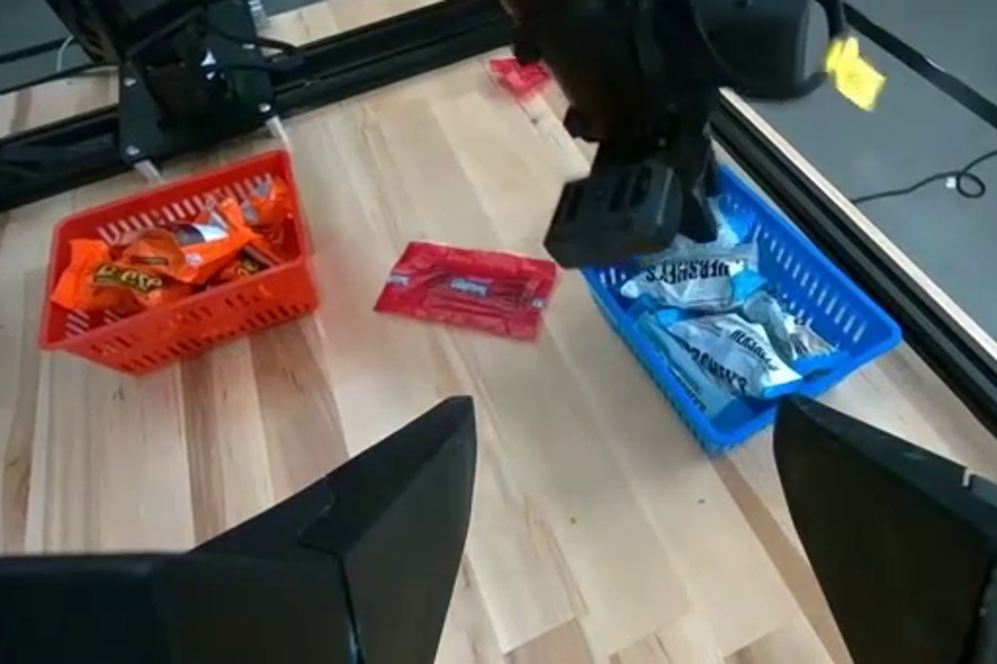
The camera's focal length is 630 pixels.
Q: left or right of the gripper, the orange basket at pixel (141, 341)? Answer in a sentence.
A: With the gripper as reference, the orange basket at pixel (141, 341) sits to the left.
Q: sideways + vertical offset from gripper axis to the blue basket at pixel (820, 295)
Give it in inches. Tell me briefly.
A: Go 4.8 in right and 2.2 in down.
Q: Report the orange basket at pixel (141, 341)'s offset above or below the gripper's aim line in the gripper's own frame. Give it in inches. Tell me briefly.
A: Move 3.6 in down.
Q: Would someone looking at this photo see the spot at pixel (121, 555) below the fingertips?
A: Yes.
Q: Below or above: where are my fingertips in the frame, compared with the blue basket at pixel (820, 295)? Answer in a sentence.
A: In the frame, the fingertips are below the blue basket at pixel (820, 295).
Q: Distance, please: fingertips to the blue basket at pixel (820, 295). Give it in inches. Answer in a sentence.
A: From the fingertips, the distance to the blue basket at pixel (820, 295) comes to 10.5 in.
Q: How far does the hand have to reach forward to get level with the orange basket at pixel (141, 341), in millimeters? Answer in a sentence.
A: The approach-axis offset between the TCP and the orange basket at pixel (141, 341) is 249 mm.
